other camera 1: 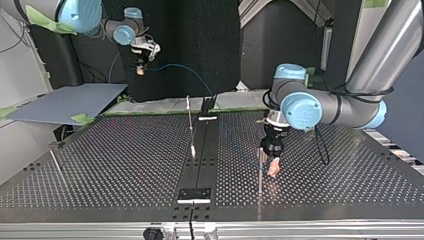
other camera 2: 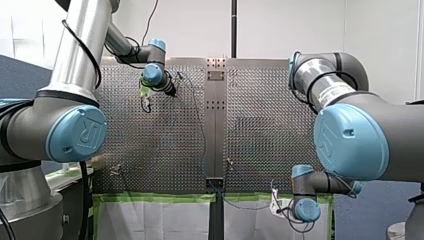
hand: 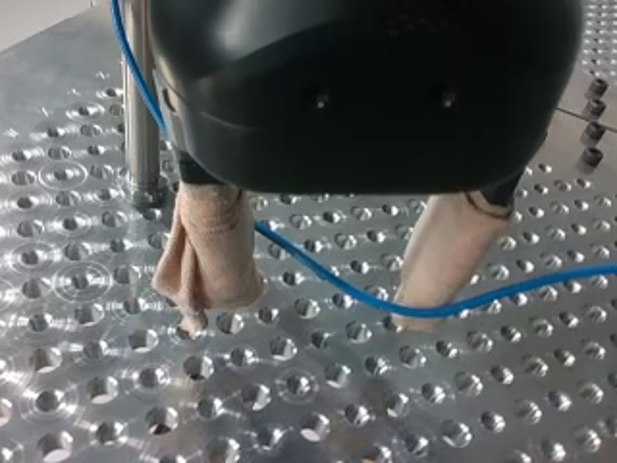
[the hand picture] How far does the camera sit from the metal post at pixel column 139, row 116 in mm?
205

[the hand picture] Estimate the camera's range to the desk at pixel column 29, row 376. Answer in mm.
169

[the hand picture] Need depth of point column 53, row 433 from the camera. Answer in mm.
158

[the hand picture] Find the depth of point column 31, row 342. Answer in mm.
177

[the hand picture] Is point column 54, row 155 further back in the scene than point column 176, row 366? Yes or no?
Yes

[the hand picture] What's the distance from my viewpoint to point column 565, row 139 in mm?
328

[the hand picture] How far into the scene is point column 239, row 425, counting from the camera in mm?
170

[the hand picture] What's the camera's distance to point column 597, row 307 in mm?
235

